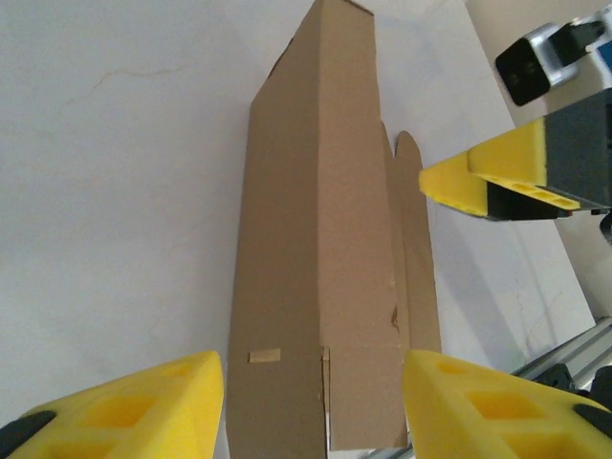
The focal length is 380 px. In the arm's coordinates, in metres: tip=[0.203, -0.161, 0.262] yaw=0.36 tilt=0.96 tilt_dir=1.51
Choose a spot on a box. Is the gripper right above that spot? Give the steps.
Box: pixel (335, 265)
Where the gripper would land: (154, 381)
Offset right in the picture ~ 0.067 m
Offset up in the picture ~ 0.061 m
Picture right, in the arm's axes = (cos(yaw), sin(yaw)) = (cos(0.36), sin(0.36)) = (0.936, 0.352)
Picture up, in the arm's axes = (-sin(yaw), cos(yaw)) = (-0.352, 0.936)
Move = offset right * picture right + offset up * picture up = 0.067 * (0.936, 0.352) + 0.061 * (-0.352, 0.936) = (0.041, 0.081) m
New position = tip + move = (0.203, -0.161) + (0.041, 0.081) = (0.244, -0.080) m
Distance to move = sqrt(0.041**2 + 0.081**2) = 0.091 m
Lined up (within 0.02 m)? 0.091 >= 0.02, so no
